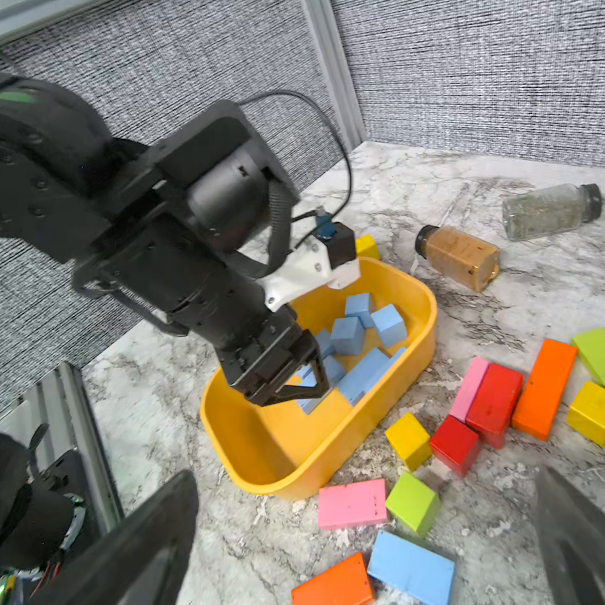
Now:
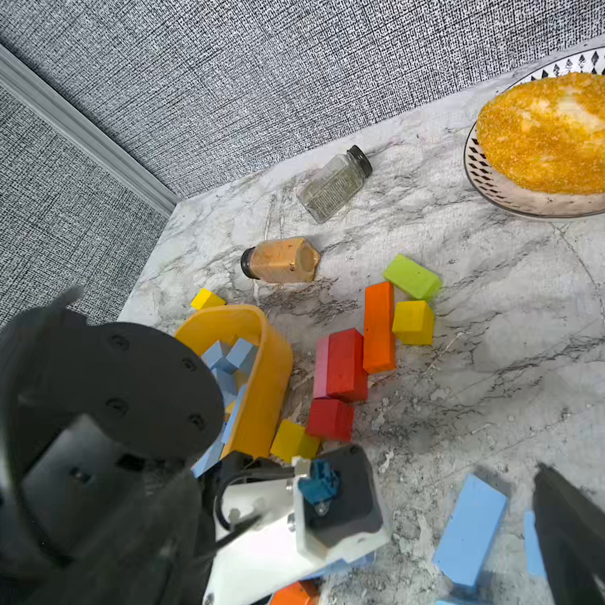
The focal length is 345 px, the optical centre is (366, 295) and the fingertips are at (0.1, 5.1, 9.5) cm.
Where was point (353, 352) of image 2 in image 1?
[511, 397]
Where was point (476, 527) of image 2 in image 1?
out of view
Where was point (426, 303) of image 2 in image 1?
out of view
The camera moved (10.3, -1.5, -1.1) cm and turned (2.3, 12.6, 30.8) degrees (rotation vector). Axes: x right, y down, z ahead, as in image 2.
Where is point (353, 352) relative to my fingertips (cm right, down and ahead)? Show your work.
In image 1: (511, 397)
Lens distortion: small
Without the rotation = (511, 397) rotated by (-2.3, -12.6, -30.8) degrees = (464, 339)
Disparity in x = 464 - 353 = 111 px
Pixels from centre = 464 - 366 = 98 px
Depth = (focal length × move right - pixels from centre × move ahead) / disparity = (345 × 10.3 - 98 × (-1.1)) / 111 = (3553.5 - (-107.8)) / 111 = 3661.3 / 111 = 33.0 cm
Right of the camera ≈ -1.2 cm
Down from the camera ≈ 5.1 cm
Offset = (right, down, depth) - fingertips = (-1.2, 5.1, 33.0) - (0.1, 5.1, 9.5) = (-1.3, 0.0, 23.5) cm
Between the fingers? no
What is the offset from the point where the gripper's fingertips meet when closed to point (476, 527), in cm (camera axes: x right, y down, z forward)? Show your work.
In image 1: out of view, so can't triangulate
Depth ≈ 23.4 cm
Right of the camera ≈ 7.5 cm
Down from the camera ≈ 14.7 cm
Offset = (right, down, depth) - fingertips = (7.5, 14.7, 23.4) - (0.1, 5.1, 9.5) = (7.4, 9.6, 13.9) cm
Between the fingers? no
